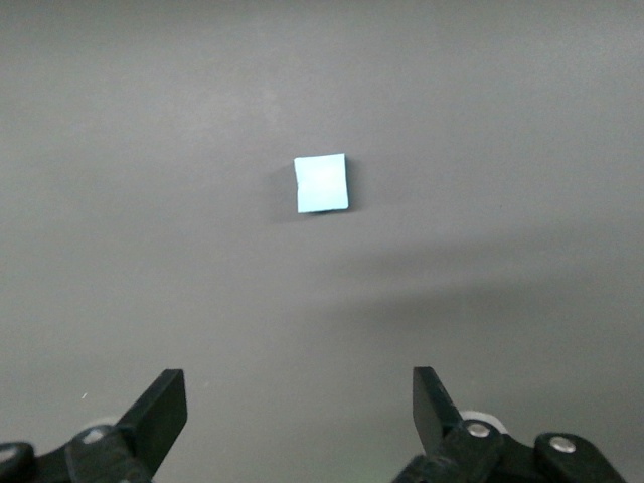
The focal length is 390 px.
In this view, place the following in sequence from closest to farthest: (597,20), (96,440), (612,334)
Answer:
1. (96,440)
2. (597,20)
3. (612,334)

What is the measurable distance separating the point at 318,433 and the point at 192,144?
44.6 centimetres

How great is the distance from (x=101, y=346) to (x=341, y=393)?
35.5 cm

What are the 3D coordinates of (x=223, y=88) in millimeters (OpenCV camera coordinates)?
(-128, -199, 489)

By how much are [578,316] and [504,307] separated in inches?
4.01

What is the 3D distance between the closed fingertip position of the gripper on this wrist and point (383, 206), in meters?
0.375

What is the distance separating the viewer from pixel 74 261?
21.17 inches

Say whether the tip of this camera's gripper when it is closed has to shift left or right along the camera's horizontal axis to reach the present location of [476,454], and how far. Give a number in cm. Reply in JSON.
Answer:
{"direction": "right", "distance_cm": 4.8}

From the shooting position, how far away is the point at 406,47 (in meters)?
0.473

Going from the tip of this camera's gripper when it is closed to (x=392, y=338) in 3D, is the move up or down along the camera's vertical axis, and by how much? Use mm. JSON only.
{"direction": "down", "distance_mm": 67}

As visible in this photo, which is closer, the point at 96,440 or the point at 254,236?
the point at 96,440

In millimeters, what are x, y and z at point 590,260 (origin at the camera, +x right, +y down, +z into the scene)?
(353, 19, 515)

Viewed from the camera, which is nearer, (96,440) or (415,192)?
(96,440)

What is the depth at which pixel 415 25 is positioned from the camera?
1.536 ft

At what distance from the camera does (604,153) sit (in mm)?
489

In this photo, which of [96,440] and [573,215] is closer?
[96,440]

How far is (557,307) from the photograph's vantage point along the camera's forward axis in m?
0.528

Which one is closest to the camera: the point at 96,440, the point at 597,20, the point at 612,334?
the point at 96,440

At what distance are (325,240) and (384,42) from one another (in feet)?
0.842

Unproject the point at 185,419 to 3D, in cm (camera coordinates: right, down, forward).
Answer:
(-5.6, 6.9, 15.5)

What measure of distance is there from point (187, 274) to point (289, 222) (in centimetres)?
15.9

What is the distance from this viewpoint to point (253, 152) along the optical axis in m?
0.504

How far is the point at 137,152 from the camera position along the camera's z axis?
0.507 metres

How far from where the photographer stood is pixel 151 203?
52.0 centimetres

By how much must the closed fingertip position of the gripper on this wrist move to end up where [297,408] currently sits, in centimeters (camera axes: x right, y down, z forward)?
(-3.0, 17.6, 40.6)

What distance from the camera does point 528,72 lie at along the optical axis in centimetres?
47.4

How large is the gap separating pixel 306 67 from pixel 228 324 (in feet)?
1.169
